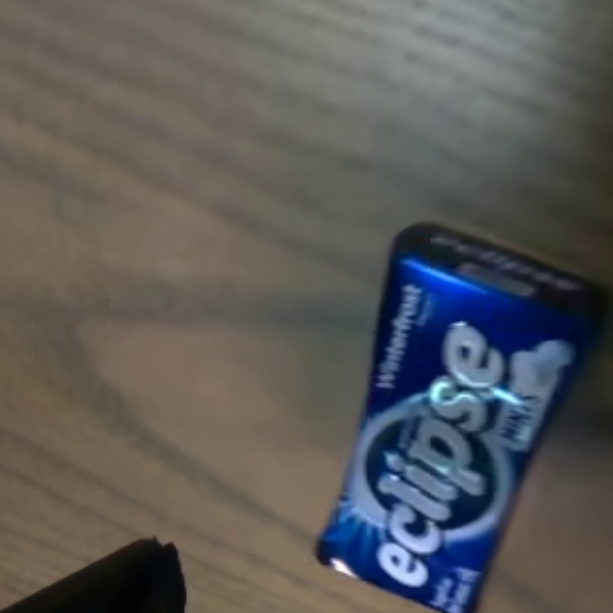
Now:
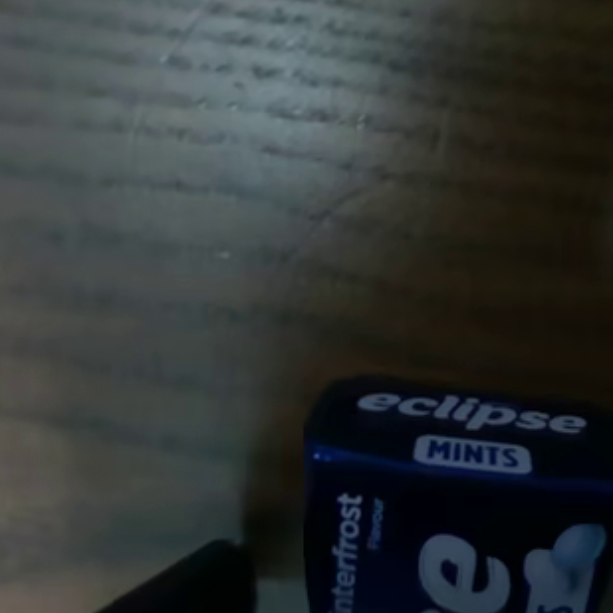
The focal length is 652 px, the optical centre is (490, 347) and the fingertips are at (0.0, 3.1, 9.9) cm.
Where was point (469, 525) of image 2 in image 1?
[485, 323]
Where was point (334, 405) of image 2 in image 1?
[412, 235]
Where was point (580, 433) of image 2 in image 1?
[572, 290]
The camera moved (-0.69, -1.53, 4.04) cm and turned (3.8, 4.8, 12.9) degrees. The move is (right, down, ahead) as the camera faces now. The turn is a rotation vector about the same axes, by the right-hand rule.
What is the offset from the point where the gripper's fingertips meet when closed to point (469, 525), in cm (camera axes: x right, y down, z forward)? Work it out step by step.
Match in image 1: (485, 323)
Lens distortion: small
Without the rotation = (485, 323) rotated by (-3.8, -4.8, -12.9) degrees = (430, 374)
Disparity in y = 374 - 525 = -151 px
Pixels from centre = 374 - 347 = 27 px
Depth = (focal length * move down - pixels from centre * move ahead) / disparity = (652 * (-1.53) - 27 * 4.04) / (-151) = (-997.56 - 109.08) / (-151) = -1106.64 / (-151) = 7.3 cm
Right of the camera = (x - centre x) * depth / focal length = (469 - 490) * 7.3 / 652 = -0.2 cm
Down from the camera = (y - centre y) * depth / focal length = (525 - 347) * 7.3 / 652 = 2.0 cm
Offset = (right, down, depth) - fingertips = (-0.2, 2.0, 7.3) - (0.0, 3.1, 9.9) = (-0.2, -1.1, -2.6) cm
Would the fingertips close on that exact spot? no
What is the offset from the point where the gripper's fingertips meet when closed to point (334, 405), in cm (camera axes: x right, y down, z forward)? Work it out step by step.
Match in image 1: (412, 235)
Lens distortion: small
Without the rotation = (412, 235) rotated by (-3.8, -4.8, -12.9) degrees = (339, 304)
Disparity in y = 304 - 405 = -101 px
Pixels from centre = 304 - 347 = -43 px
Depth = (focal length * move down - pixels from centre * move ahead) / disparity = (652 * (-1.53) - (-43) * 4.04) / (-101) = (-997.56 - (-173.72)) / (-101) = -823.84 / (-101) = 8.2 cm
Right of the camera = (x - centre x) * depth / focal length = (334 - 490) * 8.2 / 652 = -2.0 cm
Down from the camera = (y - centre y) * depth / focal length = (405 - 347) * 8.2 / 652 = 0.7 cm
Offset = (right, down, depth) - fingertips = (-2.0, 0.7, 8.2) - (0.0, 3.1, 9.9) = (-2.0, -2.4, -1.7) cm
Would the fingertips close on that exact spot? no
